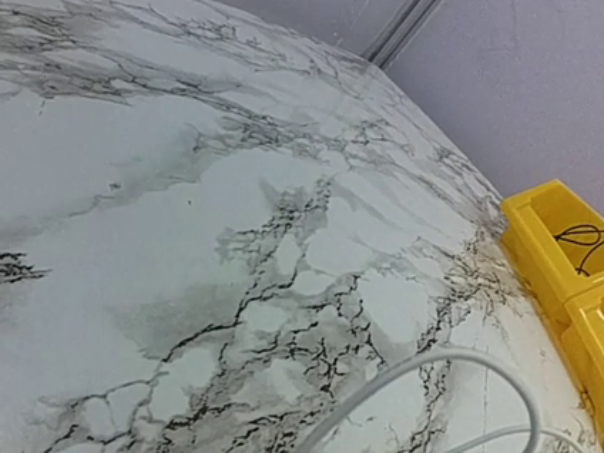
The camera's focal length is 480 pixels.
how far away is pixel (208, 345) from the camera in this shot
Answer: The photo places pixel (208, 345) at a depth of 153 mm.
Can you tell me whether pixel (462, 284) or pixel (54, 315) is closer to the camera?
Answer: Of pixel (462, 284) and pixel (54, 315), the camera is closer to pixel (54, 315).
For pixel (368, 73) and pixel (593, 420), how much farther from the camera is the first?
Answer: From the camera, pixel (368, 73) is more distant than pixel (593, 420) by 313 mm.
